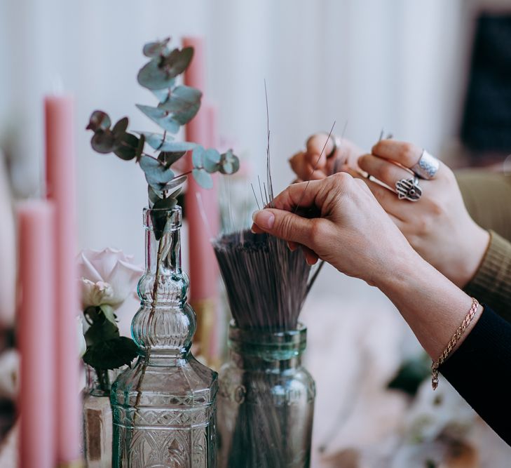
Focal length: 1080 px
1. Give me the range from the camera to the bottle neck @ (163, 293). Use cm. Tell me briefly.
About 64.6 cm.
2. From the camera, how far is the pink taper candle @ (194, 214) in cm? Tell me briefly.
86.3 cm from the camera.
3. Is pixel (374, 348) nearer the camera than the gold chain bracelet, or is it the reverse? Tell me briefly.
The gold chain bracelet.
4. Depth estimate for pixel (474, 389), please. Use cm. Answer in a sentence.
The camera is 71.9 cm from pixel (474, 389).
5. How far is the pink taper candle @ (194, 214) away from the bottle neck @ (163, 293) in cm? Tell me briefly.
Straight line: 22.3 cm.
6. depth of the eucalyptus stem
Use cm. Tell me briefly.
Estimated at 64.8 cm.
